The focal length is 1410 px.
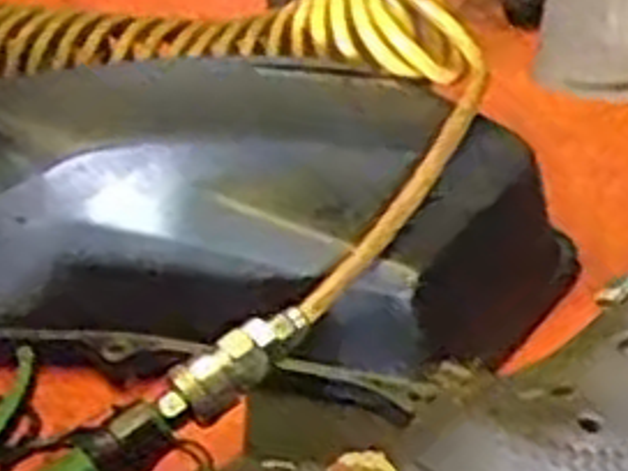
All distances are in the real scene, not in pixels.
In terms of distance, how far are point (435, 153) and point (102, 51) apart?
0.796ft

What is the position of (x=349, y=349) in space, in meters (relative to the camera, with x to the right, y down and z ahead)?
(0.014, 0.046, 0.566)

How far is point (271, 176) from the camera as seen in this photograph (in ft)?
1.870

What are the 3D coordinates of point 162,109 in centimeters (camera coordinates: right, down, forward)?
(-6.3, -5.3, 59.9)

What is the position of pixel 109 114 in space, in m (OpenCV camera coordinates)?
(-0.085, -0.050, 0.595)

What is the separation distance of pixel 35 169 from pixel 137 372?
0.305 ft

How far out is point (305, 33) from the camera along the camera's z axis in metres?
0.682

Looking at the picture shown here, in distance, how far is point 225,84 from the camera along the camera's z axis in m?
0.610

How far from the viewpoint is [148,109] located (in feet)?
1.961

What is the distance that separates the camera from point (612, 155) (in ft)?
2.359

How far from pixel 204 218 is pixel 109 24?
230 mm

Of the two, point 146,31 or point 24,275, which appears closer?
point 24,275

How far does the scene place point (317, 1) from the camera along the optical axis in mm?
681

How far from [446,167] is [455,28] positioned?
0.098m

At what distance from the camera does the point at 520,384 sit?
1.475 feet

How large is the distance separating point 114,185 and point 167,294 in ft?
0.163

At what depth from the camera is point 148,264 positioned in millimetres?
577

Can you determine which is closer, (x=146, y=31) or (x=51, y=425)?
(x=51, y=425)

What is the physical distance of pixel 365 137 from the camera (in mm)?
595

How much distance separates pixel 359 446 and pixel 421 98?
16.5 centimetres
